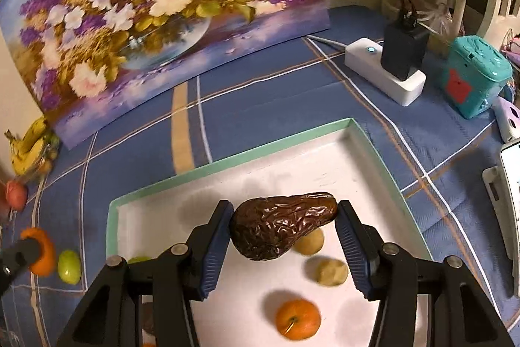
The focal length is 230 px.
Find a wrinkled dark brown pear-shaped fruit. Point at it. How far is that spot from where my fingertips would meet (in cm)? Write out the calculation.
Where the fingertips would meet: at (284, 209), depth ≈ 12.9 cm
Wrinkled dark brown pear-shaped fruit: at (279, 226), depth ≈ 9.8 cm
Ahead = object depth - fingertip depth = 9.8 - 12.9 = -3.1 cm
Right of the fingertips ≈ -0.2 cm
Down from the fingertips ≈ -0.1 cm
Distance = sqrt(ahead^2 + right^2 + down^2) = sqrt((-3.1)^2 + (-0.2)^2 + (-0.1)^2) = 3.1 cm
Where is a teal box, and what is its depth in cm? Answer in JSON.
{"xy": [473, 76], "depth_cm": 18.4}
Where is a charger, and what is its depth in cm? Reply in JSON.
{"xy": [404, 50], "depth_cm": 20.4}
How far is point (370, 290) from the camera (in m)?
0.063
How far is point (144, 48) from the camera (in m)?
0.289
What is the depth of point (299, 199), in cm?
11.0
